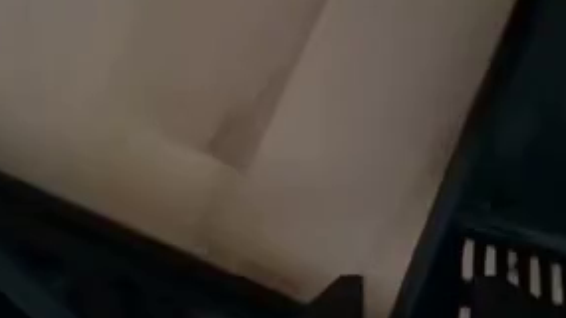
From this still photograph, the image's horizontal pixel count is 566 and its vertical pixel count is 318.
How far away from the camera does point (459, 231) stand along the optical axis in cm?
20.0

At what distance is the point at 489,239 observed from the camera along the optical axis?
0.661 ft

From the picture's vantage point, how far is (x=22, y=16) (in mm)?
210

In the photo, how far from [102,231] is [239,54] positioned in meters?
0.09

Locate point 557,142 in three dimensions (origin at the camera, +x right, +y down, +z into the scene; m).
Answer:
(0.082, -0.005, 0.183)

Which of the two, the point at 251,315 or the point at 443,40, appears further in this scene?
the point at 251,315

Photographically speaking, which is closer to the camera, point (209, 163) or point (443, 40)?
point (443, 40)

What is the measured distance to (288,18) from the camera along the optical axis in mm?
190

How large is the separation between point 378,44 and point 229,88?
0.167 ft

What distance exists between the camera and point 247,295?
0.789 ft

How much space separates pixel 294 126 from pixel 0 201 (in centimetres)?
10.8

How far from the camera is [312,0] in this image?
18.5cm

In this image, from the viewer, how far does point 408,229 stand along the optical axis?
221 mm

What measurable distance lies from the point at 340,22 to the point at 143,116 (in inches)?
3.00

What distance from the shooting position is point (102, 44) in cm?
21.1

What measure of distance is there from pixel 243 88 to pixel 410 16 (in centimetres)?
5.8

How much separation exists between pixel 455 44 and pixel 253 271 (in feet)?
0.38

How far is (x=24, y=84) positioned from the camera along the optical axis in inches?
8.81

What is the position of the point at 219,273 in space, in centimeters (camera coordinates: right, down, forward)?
(-2.3, 4.3, 24.5)

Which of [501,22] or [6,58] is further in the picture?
[6,58]

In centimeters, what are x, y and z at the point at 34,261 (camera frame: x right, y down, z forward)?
(-8.3, 3.5, 22.9)
